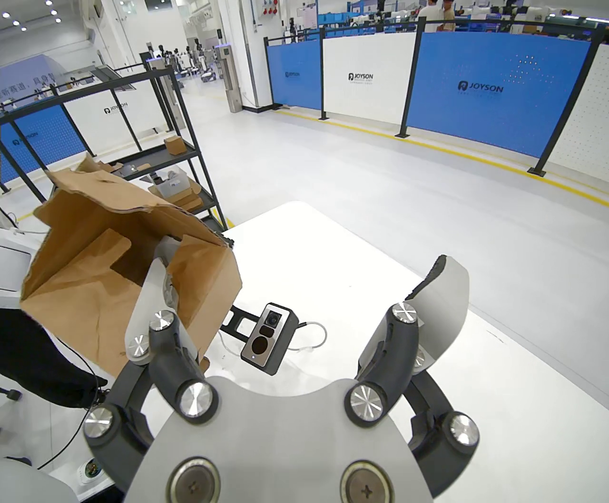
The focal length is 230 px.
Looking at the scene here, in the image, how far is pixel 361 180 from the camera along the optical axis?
210.7 centimetres

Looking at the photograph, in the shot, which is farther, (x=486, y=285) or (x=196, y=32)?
(x=196, y=32)

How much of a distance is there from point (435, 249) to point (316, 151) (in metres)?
1.838

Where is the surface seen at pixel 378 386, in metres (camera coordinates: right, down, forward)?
(0.024, 0.037, 0.060)

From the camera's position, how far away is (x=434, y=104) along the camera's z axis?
237.3 cm

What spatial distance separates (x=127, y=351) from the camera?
0.084m

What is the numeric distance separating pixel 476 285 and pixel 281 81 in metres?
4.113

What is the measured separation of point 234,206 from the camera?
201.6 centimetres

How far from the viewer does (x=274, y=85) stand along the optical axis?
3911mm

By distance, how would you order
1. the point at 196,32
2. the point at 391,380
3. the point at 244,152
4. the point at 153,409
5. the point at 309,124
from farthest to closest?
the point at 196,32 > the point at 309,124 > the point at 244,152 > the point at 153,409 > the point at 391,380

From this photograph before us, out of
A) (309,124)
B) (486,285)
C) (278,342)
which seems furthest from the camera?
(309,124)

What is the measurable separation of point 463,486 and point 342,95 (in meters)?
3.810

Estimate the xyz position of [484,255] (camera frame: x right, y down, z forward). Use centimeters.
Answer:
(121.8, 3.3, 134.4)

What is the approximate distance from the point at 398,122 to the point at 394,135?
0.169 m

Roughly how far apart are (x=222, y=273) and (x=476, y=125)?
10.312 feet

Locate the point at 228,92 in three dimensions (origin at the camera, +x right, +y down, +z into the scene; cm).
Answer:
(-108.2, -284.3, 405.7)

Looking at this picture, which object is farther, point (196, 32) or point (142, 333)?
point (196, 32)

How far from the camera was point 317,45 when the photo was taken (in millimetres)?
2963

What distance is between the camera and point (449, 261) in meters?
0.085

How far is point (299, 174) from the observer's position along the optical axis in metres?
2.316

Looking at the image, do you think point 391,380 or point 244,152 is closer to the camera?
point 391,380

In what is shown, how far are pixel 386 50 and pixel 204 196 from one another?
2730 mm

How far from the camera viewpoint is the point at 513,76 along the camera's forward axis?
176.4cm
